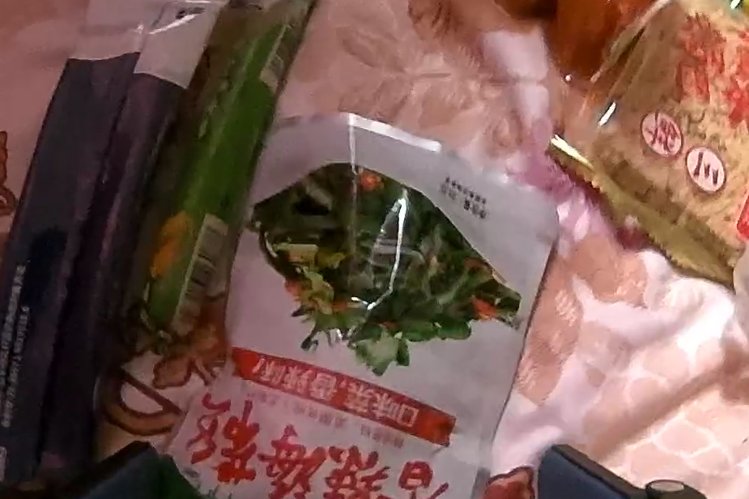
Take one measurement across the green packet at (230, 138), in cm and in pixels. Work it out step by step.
Physical size ≈ 2.0 cm
Endpoints: (197, 127), (260, 148)
Apparent size = √((260 - 197)² + (148 - 127)²) = 66 px
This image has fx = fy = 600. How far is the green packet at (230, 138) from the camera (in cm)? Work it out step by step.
Depth = focal length · physical size / apparent size = 600 · 2.0 / 66 = 18.2 cm
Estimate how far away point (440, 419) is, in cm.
15.0
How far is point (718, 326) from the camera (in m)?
0.16
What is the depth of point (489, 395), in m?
0.16
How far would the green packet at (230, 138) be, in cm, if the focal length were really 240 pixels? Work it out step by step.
Depth = focal length · physical size / apparent size = 240 · 2.0 / 66 = 7.3 cm
